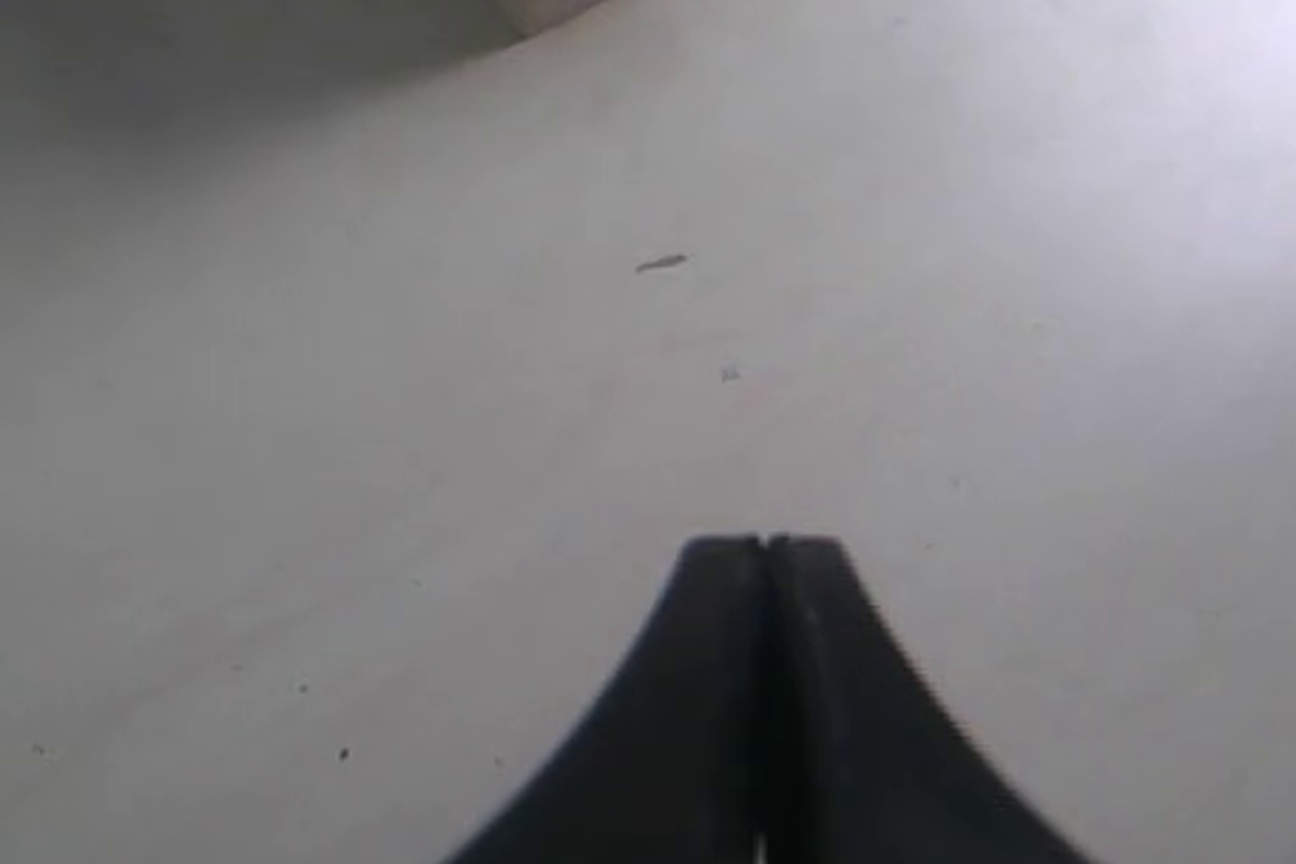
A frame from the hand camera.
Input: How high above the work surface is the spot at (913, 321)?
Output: The spot at (913, 321) is 0 millimetres above the work surface.
